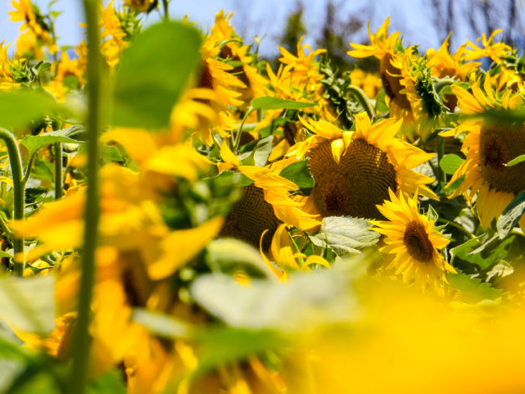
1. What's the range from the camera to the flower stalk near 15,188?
Roughly 5.9 feet.
